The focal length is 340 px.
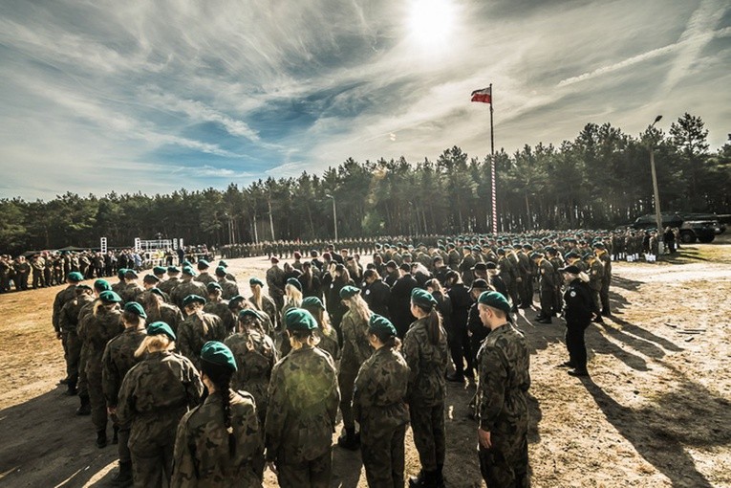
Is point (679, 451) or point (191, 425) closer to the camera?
point (191, 425)

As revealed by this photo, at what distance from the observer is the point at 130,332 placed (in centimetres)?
474

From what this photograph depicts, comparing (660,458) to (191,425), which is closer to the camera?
(191,425)

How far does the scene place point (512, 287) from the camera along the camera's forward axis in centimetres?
1360

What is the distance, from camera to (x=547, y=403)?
21.6ft

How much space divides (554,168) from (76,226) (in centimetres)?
9383

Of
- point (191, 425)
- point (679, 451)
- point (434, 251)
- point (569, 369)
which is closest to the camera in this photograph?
point (191, 425)

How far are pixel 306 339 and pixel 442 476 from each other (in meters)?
2.95

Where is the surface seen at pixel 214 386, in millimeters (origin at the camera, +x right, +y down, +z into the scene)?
(-1167, 1097, 2658)

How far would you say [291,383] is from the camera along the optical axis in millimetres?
3359

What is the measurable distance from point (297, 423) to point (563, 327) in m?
10.9

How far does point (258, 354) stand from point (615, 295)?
1713 cm

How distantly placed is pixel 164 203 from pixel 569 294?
88665mm

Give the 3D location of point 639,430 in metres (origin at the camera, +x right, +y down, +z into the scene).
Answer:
(4.44, 3.01, 5.57)

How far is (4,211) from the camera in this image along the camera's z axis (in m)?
68.8

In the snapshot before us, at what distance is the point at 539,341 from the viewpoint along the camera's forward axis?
33.7 feet

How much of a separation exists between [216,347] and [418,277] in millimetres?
7472

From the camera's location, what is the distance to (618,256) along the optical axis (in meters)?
29.2

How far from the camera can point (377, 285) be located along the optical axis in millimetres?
8602

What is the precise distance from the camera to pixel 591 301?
774cm

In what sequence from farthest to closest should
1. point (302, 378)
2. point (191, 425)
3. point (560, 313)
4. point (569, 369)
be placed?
point (560, 313) → point (569, 369) → point (302, 378) → point (191, 425)

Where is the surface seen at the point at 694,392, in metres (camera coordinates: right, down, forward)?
(6.36, 2.87, 6.65)
